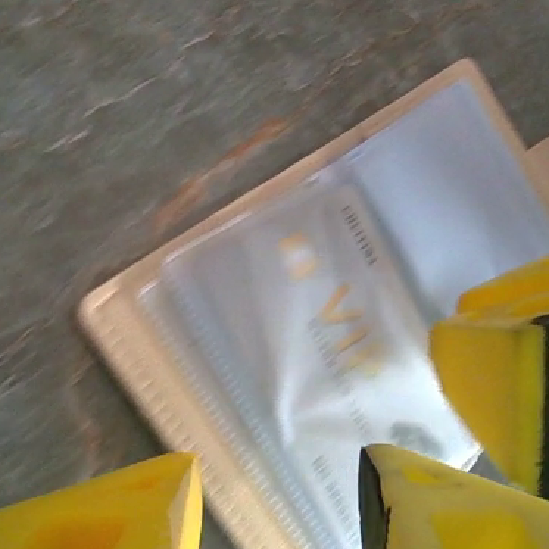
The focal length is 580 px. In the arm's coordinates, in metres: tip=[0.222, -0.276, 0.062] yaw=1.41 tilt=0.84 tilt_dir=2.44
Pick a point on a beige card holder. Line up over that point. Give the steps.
Beige card holder: pixel (142, 353)
Where the gripper would land: (175, 456)
Error right in the image ≈ -0.010 m
Error up in the image ≈ 0.024 m
Image right, in the arm's axes = (cos(yaw), sin(yaw)) = (cos(1.41), sin(1.41)) = (0.160, 0.987)
Image up, in the arm's axes = (-sin(yaw), cos(yaw)) = (-0.987, 0.160)
Move = error right × image right + error up × image up = -0.010 × (0.160, 0.987) + 0.024 × (-0.987, 0.160) = (-0.025, -0.006) m
Target = tip + move = (0.222, -0.276) + (-0.025, -0.006) = (0.197, -0.282) m
Distance to move = √((-0.025)² + (-0.006)²) = 0.026 m
Already lined up (within 0.02 m)? 0.026 ≥ 0.02, so no
